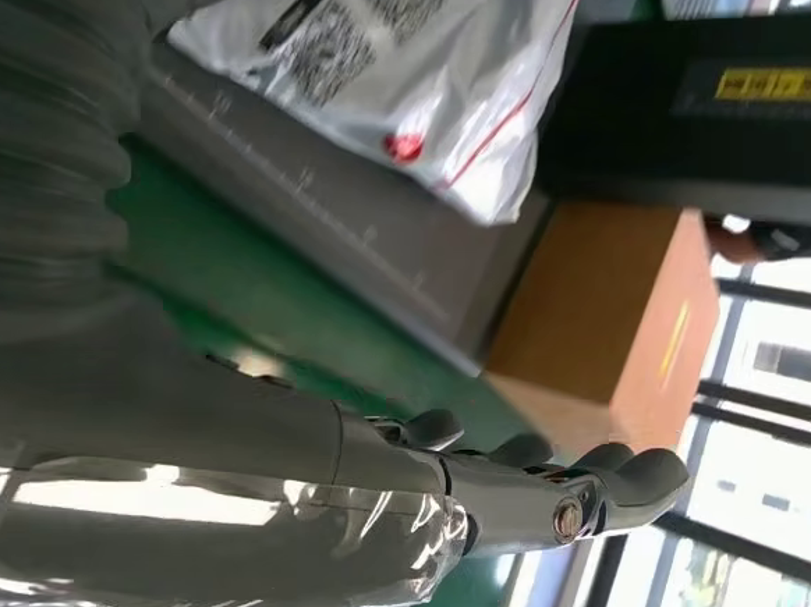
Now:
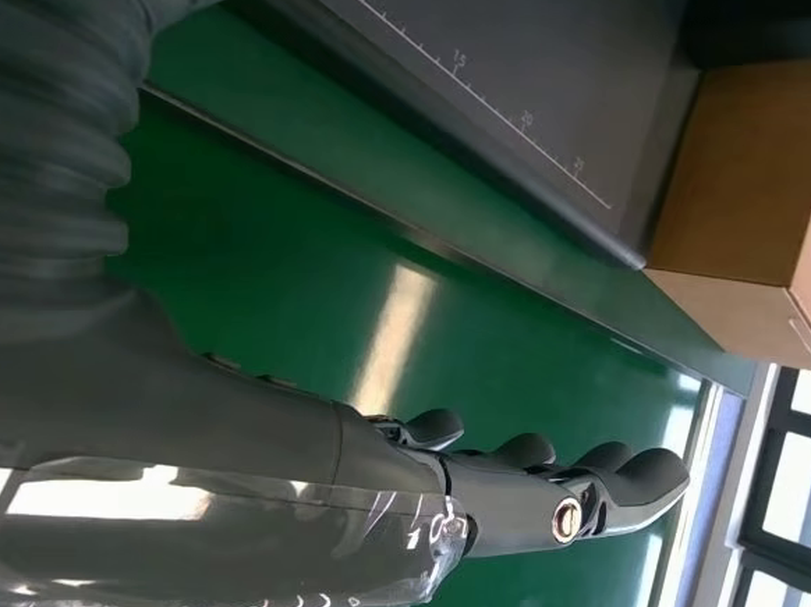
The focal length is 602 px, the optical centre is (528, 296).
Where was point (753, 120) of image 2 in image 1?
[593, 249]
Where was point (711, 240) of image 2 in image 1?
[545, 353]
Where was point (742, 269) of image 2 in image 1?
[569, 384]
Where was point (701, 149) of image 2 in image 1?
[546, 269]
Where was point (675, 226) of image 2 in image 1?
[515, 336]
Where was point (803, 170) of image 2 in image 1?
[630, 300]
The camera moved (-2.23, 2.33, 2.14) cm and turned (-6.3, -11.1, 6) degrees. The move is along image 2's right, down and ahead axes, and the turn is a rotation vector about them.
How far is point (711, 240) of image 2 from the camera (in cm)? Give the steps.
In image 1: (545, 353)
Lens distortion: small
Corrected for the turn = (545, 353) rotated by (6.3, 11.1, -6) degrees = (666, 279)
Disparity in x = 666 - 711 = -45 px
Pixels from centre = 666 - 528 = 138 px
Depth = (focal length × move right - pixels from centre × move ahead) / disparity = (602 × (-2.23) - 138 × 2.14) / (-45) = (-1342.46 - 295.32) / (-45) = -1637.78 / (-45) = 36.4 cm
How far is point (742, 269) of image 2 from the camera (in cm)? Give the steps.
In image 1: (569, 384)
Lens distortion: small
Corrected for the turn = (569, 384) rotated by (6.3, 11.1, -6) degrees = (694, 308)
Disparity in x = 694 - 742 = -48 px
Pixels from centre = 694 - 528 = 166 px
Depth = (focal length × move right - pixels from centre × move ahead) / disparity = (602 × (-2.23) - 166 × 2.14) / (-48) = (-1342.46 - 355.24) / (-48) = -1697.7 / (-48) = 35.4 cm
